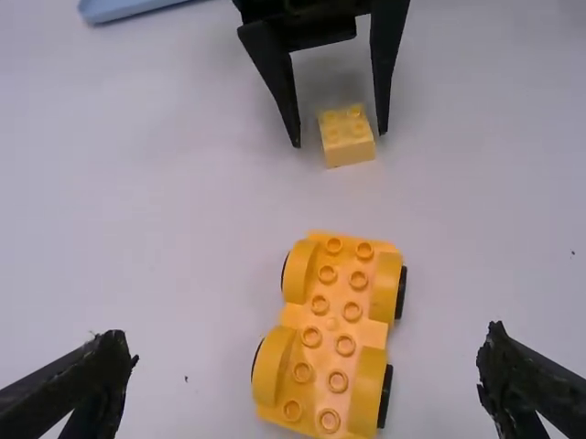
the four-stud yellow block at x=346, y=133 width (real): 3 centimetres.
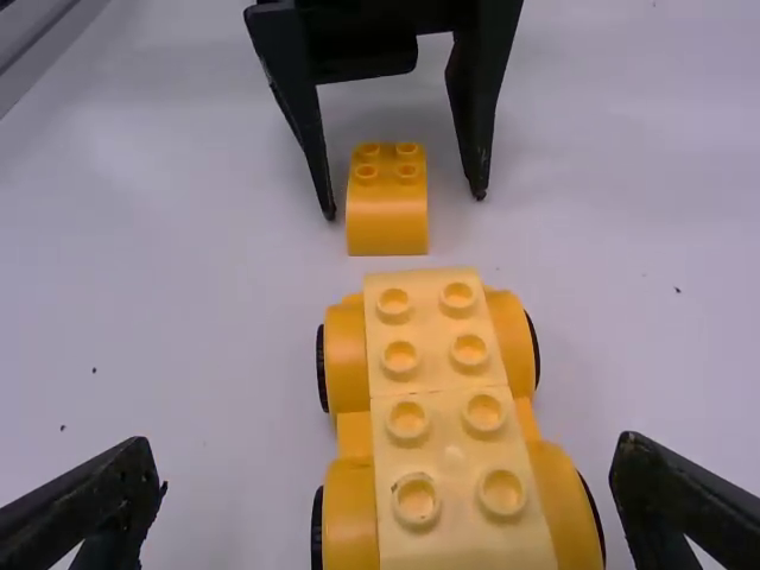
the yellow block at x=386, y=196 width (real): 3 centimetres.
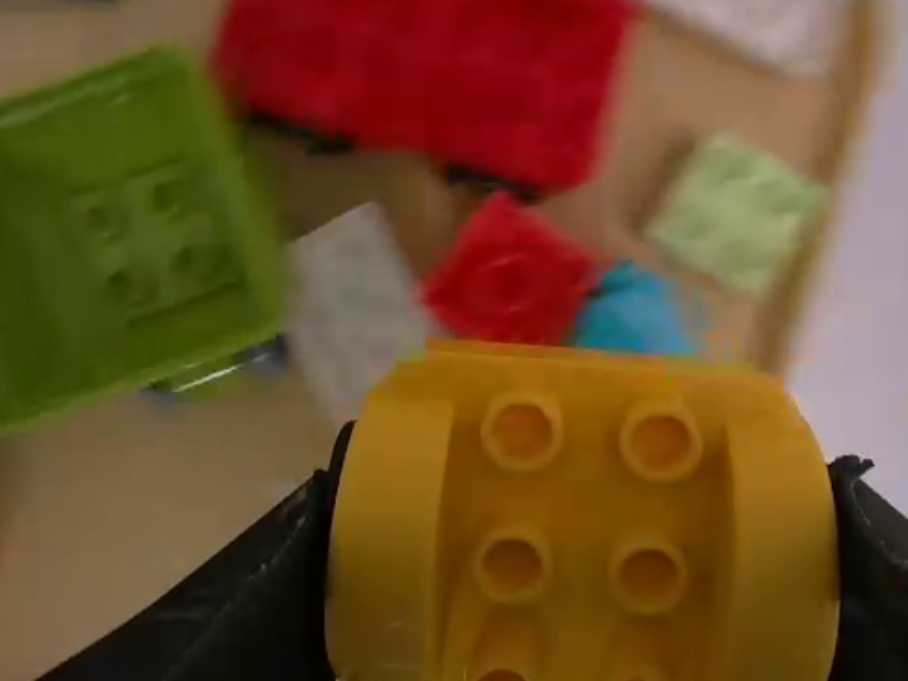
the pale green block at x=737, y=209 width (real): 3 centimetres.
